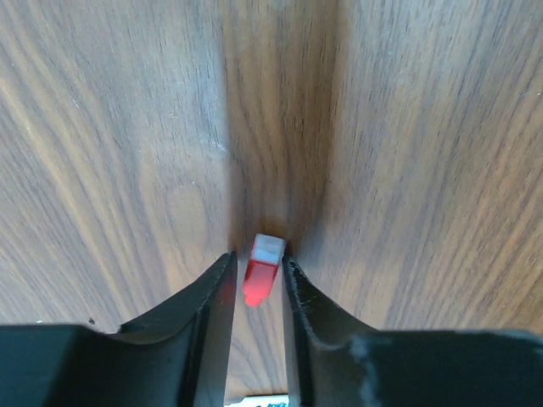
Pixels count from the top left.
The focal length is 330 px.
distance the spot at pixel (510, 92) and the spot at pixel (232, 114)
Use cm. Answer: 8.3
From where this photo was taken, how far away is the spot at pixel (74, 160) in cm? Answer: 12.9
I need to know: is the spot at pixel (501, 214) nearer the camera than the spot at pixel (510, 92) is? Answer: no
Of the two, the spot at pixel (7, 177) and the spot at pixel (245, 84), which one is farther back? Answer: spot at pixel (7, 177)
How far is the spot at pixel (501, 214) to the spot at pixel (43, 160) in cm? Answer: 17.7
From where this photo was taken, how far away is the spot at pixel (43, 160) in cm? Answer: 13.0
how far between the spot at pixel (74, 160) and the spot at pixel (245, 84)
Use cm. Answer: 7.7
